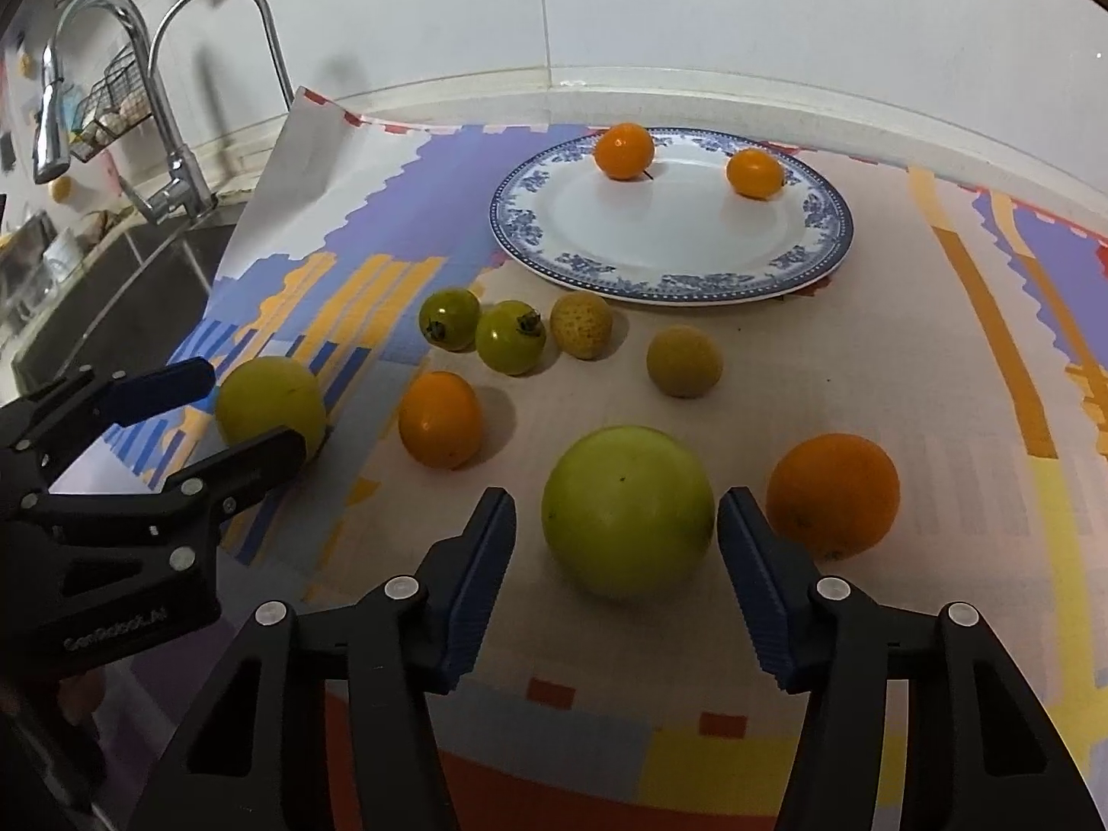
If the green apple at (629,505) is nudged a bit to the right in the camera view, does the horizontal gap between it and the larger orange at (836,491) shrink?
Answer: yes
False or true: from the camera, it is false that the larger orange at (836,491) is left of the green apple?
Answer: true
